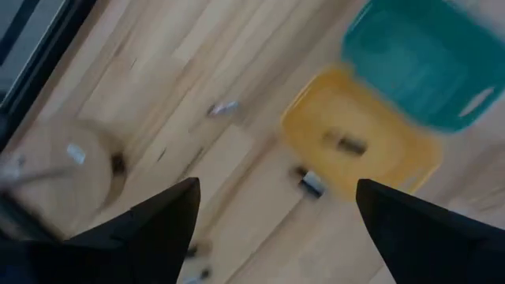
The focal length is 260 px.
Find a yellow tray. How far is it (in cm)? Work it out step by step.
Location: (355, 142)
Edges: (327, 184), (387, 105)
Size in pixels = √((387 - 327)² + (184 - 105)²) = 99 px
True size ≈ 11.8 cm
Distance = focal length · true size / size in pixels = 260 · 11.8 / 99 = 31.0 cm
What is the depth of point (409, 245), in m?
0.076
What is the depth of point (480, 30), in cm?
24.9
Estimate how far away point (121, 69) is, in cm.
34.9
